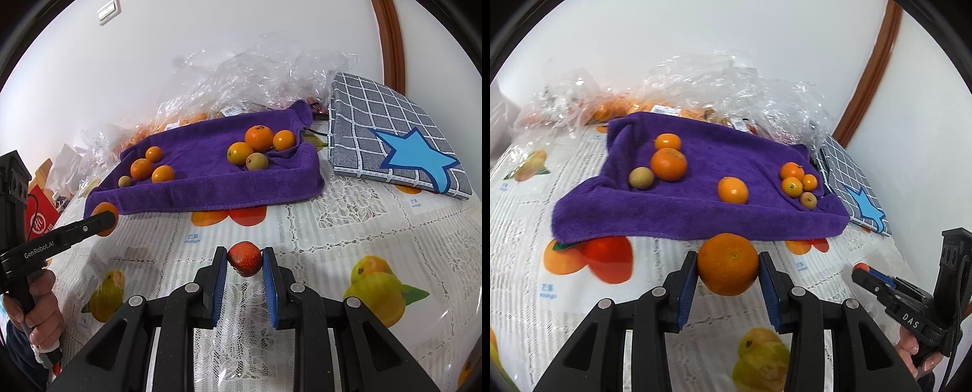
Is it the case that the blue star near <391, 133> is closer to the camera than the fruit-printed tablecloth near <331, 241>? nope
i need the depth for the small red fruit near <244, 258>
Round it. 11 centimetres
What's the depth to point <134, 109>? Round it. 47 centimetres
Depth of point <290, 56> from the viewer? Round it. 26 centimetres
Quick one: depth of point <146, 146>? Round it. 36 centimetres
